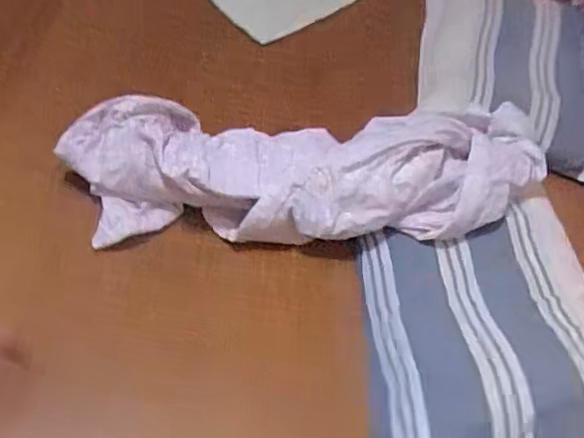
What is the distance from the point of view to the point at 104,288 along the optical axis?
1081 millimetres

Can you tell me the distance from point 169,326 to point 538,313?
25.86 inches

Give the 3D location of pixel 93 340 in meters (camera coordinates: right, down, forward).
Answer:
(-0.354, 0.217, 1.032)

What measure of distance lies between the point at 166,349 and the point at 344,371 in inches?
12.57

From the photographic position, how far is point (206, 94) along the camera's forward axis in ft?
5.380

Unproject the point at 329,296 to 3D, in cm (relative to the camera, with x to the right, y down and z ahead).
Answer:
(7.1, 14.5, 111.7)

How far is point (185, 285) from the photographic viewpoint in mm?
1096

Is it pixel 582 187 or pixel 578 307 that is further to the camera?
pixel 582 187

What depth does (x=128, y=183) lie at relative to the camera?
1.119 m

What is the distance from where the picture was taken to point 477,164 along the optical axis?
1.179 metres

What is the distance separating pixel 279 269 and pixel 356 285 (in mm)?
149

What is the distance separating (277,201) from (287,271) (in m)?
0.139

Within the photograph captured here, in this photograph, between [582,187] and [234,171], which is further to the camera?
[582,187]

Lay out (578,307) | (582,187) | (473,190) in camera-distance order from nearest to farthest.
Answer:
1. (578,307)
2. (473,190)
3. (582,187)

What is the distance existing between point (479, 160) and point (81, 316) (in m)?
0.815

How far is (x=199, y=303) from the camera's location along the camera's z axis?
109.4 centimetres

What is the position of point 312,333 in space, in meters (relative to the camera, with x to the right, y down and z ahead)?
(0.038, 0.211, 1.091)

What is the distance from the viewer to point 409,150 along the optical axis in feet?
3.697

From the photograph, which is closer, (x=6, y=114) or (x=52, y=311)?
(x=52, y=311)

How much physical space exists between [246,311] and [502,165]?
57.9cm

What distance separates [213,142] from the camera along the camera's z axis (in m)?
1.176

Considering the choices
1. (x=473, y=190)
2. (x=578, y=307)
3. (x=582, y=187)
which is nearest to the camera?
(x=578, y=307)

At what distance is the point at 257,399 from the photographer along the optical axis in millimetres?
1015
